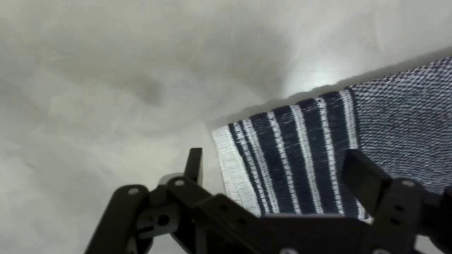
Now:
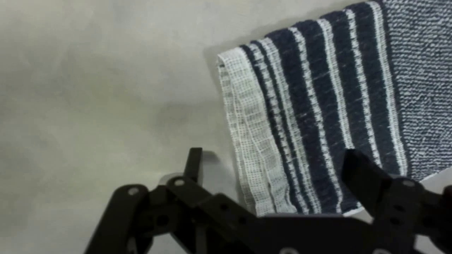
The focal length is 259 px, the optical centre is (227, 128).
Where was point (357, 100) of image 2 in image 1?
[324, 161]
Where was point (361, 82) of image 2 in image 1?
[328, 149]
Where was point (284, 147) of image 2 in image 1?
[259, 189]
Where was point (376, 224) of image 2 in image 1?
on the gripper
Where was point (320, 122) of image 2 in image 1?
[289, 175]
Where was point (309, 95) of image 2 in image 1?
[281, 157]
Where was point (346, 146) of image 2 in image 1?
[312, 190]
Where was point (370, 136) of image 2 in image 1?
[334, 184]
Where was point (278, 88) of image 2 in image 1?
[255, 155]
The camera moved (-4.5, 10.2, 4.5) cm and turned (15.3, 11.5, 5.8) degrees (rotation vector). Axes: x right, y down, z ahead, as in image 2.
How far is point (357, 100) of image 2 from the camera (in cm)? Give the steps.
Same point in image 1: (324, 161)
Lens distortion: small
Without the rotation = (324, 161) rotated by (-15.3, -11.5, -5.8) degrees = (279, 224)
Disparity in y = 224 - 100 = 124 px
Pixels from centre = 224 - 128 = 96 px
Depth = (focal length * move down - pixels from centre * move ahead) / disparity = (259 * 10.2 - 96 * 4.5) / 124 = (2641.8 - 432) / 124 = 2209.8 / 124 = 17.8 cm
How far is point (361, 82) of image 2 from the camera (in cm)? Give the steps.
Same point in image 1: (328, 149)
Lens distortion: small
Without the rotation = (328, 149) rotated by (-15.3, -11.5, -5.8) degrees = (280, 211)
Disparity in y = 211 - 82 = 129 px
Pixels from centre = 211 - 128 = 83 px
Depth = (focal length * move down - pixels from centre * move ahead) / disparity = (259 * 10.2 - 83 * 4.5) / 129 = (2641.8 - 373.5) / 129 = 2268.3 / 129 = 17.6 cm
